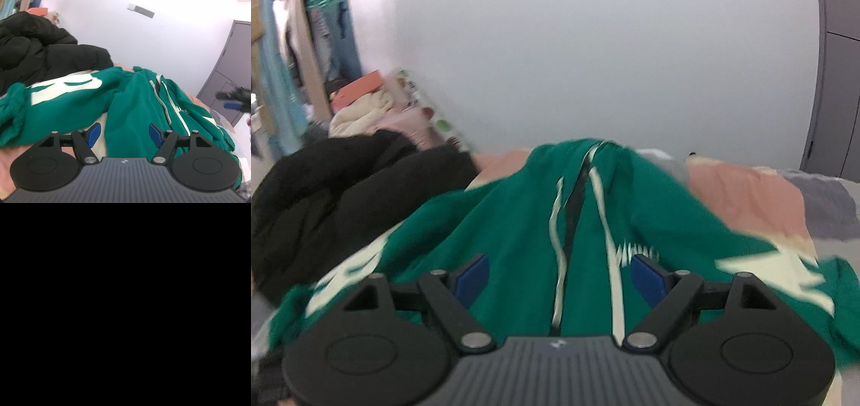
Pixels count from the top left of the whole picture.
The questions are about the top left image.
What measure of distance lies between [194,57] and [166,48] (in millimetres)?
474

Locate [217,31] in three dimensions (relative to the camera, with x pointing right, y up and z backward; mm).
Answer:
(1425, 1066, -1208)

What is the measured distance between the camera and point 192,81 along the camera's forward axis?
5.471 feet

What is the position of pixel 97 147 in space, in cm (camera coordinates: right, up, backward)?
(-6.0, -9.7, -21.9)

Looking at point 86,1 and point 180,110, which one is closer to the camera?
point 180,110

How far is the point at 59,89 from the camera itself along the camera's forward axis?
0.840 ft

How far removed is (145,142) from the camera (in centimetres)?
24.2

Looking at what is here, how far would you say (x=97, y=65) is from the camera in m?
0.492

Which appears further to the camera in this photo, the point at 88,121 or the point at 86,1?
the point at 86,1

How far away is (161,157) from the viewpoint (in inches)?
2.50

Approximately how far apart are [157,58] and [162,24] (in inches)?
19.35

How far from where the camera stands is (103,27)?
1.327 meters

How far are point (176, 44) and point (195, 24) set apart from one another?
17.78 inches

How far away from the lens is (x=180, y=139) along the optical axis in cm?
9.6

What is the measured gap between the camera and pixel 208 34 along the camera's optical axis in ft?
4.149

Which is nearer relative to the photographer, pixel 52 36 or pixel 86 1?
pixel 52 36

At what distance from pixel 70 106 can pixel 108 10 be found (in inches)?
60.17

